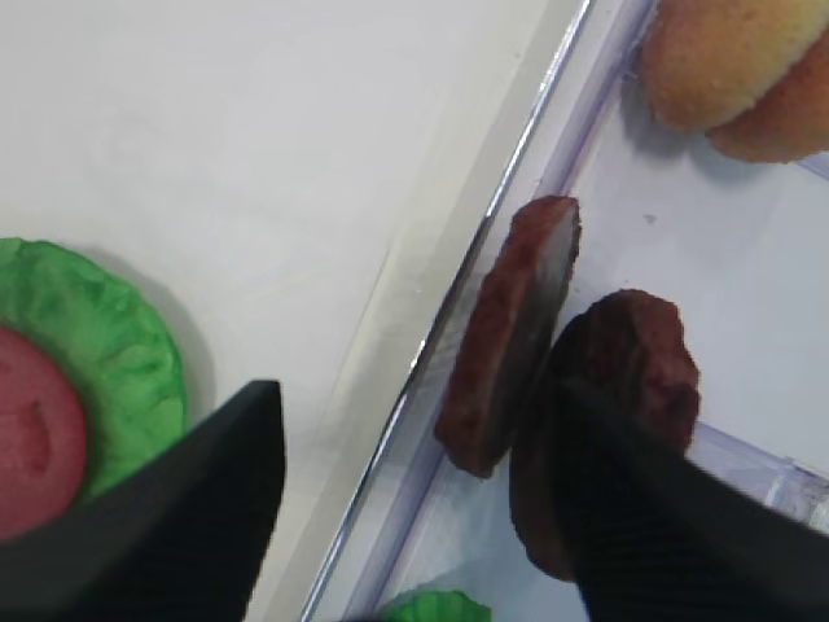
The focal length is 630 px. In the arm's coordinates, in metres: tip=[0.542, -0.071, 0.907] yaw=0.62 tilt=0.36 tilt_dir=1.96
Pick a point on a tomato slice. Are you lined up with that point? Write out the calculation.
Tomato slice: at (42, 411)
Spot straight below the gripper: (386, 345)
Offset right in the picture ~ -0.110 m
Offset up in the picture ~ -0.017 m
Picture right, in the arm's axes = (cos(yaw), sin(yaw)) = (cos(0.62), sin(0.62)) = (0.814, 0.581)
Picture up, in the arm's axes = (-sin(yaw), cos(yaw)) = (-0.581, 0.814)
Move = offset right * picture right + offset up * picture up = -0.110 * (0.814, 0.581) + (-0.017) * (-0.581, 0.814) = (-0.080, -0.078) m
Goal = tip + move = (0.542, -0.071) + (-0.080, -0.078) = (0.462, -0.149) m
Distance to move = sqrt((-0.080)**2 + (-0.078)**2) = 0.112 m
Lined up (within 0.02 m)? 0.112 >= 0.02, so no
